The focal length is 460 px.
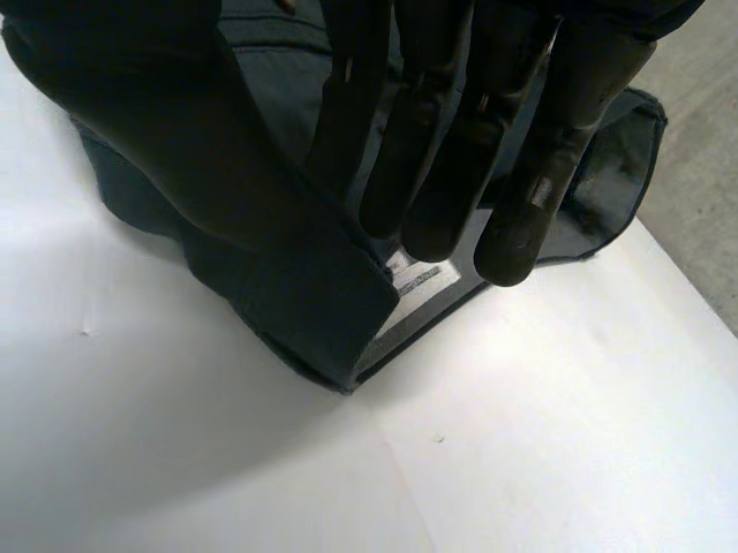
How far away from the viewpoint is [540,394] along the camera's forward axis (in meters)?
0.210

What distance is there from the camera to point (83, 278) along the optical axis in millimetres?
127

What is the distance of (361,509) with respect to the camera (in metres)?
0.131

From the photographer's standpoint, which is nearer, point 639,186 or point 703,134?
point 639,186

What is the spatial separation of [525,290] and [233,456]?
194 mm

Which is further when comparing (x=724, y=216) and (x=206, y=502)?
(x=724, y=216)

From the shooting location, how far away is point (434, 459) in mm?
156

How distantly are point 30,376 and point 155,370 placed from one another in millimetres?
28

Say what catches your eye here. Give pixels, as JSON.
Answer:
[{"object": "white label", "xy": [416, 281]}]

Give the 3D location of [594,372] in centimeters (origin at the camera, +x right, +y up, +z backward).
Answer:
(12.8, -5.6, -25.1)

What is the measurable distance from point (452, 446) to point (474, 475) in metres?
0.012

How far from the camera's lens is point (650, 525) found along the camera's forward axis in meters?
0.199

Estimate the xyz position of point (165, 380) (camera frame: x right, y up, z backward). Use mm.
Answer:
(-54, -29, -123)

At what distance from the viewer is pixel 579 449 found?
0.202 meters

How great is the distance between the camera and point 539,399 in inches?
8.18

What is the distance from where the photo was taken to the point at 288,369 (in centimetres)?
14.5

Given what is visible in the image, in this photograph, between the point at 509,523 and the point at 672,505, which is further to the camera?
the point at 672,505

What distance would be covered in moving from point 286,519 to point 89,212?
10.8cm
